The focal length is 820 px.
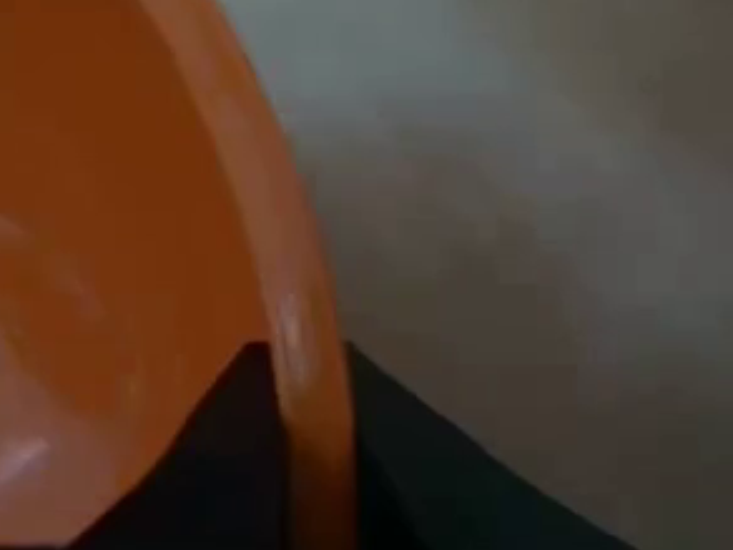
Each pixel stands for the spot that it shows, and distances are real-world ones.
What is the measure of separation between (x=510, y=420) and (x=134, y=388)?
74 mm

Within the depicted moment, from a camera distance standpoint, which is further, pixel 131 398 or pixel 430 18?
pixel 430 18

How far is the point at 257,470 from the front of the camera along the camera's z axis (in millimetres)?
68

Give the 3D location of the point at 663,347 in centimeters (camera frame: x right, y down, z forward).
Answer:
(5.2, 1.3, 15.7)

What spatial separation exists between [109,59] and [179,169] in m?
0.021

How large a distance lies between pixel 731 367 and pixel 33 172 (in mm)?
124

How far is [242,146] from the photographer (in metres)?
0.081

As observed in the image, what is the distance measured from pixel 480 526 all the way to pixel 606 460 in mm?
103

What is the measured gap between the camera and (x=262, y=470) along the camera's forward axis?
0.223 feet

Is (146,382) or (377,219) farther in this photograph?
(377,219)

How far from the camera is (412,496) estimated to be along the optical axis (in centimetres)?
6.7

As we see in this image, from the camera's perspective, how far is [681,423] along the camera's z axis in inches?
6.09

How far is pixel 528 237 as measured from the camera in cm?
16.8

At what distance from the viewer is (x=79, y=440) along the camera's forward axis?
5.42 inches

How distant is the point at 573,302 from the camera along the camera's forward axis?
0.164m

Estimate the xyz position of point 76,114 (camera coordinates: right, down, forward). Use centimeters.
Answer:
(-4.7, -2.6, 12.5)

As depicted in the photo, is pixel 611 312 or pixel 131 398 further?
pixel 611 312

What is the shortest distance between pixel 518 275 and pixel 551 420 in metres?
0.028

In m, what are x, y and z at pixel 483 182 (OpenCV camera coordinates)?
(0.023, -0.019, 0.172)

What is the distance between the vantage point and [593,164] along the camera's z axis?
0.164 metres

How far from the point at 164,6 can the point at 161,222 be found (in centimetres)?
4.7
